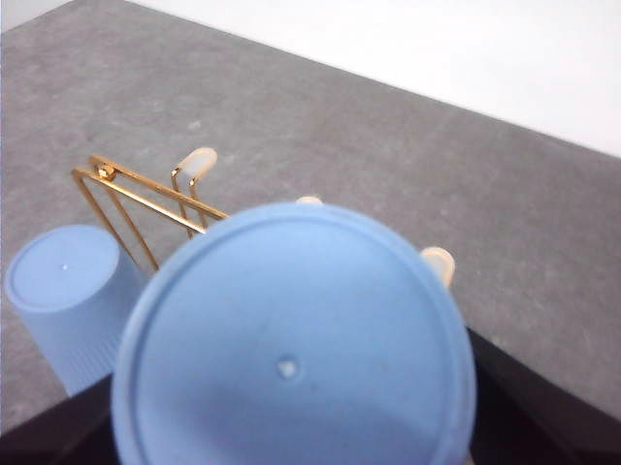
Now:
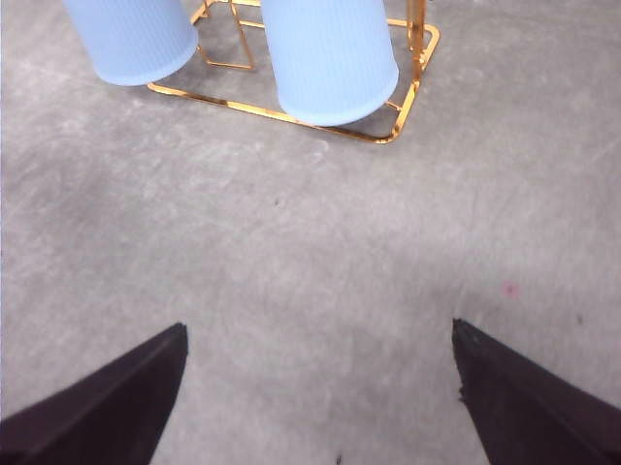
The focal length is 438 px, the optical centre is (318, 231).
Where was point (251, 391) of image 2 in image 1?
out of view
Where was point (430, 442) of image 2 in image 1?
out of view
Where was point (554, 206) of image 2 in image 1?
out of view
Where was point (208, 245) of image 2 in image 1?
out of view
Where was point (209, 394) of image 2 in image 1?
out of view
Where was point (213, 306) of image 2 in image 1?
out of view
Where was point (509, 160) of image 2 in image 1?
out of view
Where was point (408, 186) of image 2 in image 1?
out of view
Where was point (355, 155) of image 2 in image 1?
out of view
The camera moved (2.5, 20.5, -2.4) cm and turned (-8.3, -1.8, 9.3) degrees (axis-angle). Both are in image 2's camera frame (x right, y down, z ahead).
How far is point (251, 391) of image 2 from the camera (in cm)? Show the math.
Same point in image 1: out of view, so can't triangulate
Depth by eye ≈ 24.6 cm
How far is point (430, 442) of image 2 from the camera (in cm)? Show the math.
Same point in image 1: out of view, so can't triangulate
Depth by eye ≈ 22.1 cm
